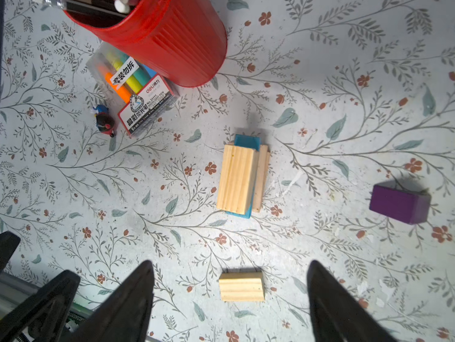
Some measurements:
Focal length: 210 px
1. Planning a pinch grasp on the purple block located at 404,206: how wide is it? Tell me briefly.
roughly 30 mm
